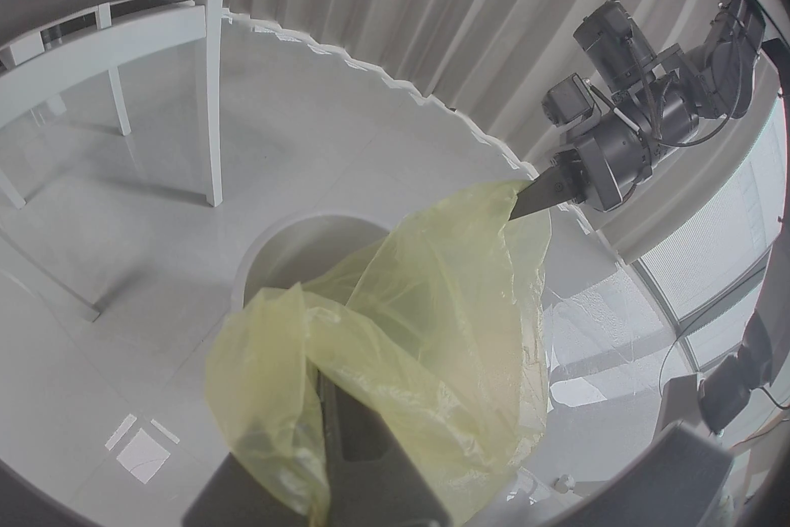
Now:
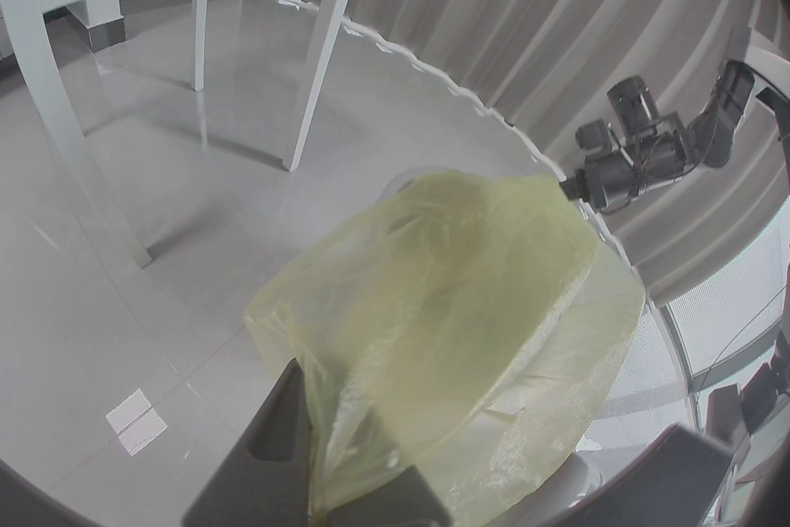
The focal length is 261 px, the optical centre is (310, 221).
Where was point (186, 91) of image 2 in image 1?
[115, 137]
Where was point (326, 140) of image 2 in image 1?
[252, 166]
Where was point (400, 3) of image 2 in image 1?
[327, 4]
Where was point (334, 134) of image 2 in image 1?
[260, 158]
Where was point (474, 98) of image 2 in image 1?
[411, 88]
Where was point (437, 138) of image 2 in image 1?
[369, 140]
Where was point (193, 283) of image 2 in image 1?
[137, 330]
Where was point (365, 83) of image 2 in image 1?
[294, 94]
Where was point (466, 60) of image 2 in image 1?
[399, 51]
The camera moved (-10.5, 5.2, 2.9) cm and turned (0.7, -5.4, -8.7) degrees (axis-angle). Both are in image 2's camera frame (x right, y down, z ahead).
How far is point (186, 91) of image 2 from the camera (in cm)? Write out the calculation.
In image 1: (115, 137)
Lens distortion: too large to triangulate
Depth ~ 62.4 cm
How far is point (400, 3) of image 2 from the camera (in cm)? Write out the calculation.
In image 1: (327, 4)
Lens distortion: too large to triangulate
Depth ~ 105.5 cm
